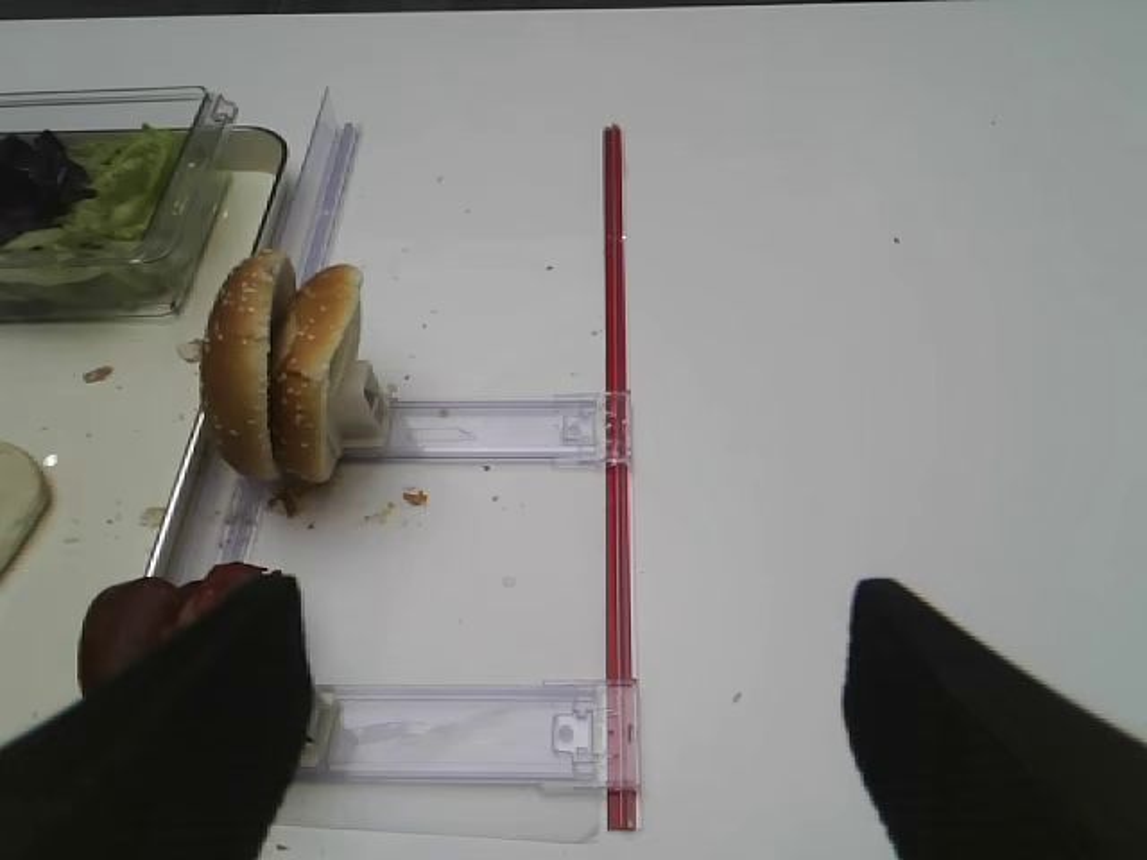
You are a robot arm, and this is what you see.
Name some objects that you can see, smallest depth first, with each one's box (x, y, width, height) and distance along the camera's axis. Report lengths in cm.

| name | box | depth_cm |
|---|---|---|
| dark red tomato | [77, 579, 106, 114] | 28.9 |
| red strip | [604, 125, 34, 706] | 31.0 |
| sesame burger bun | [201, 251, 95, 229] | 32.0 |
| clear plastic holder | [299, 681, 339, 109] | 32.5 |
| bread slice | [271, 265, 91, 219] | 33.4 |
| clear plastic holder | [342, 394, 287, 74] | 40.8 |
| metal tray | [0, 127, 287, 611] | 42.1 |
| clear plastic container | [0, 88, 237, 234] | 48.2 |
| green lettuce | [61, 127, 122, 117] | 48.7 |
| clear plastic holder | [272, 90, 86, 190] | 49.5 |

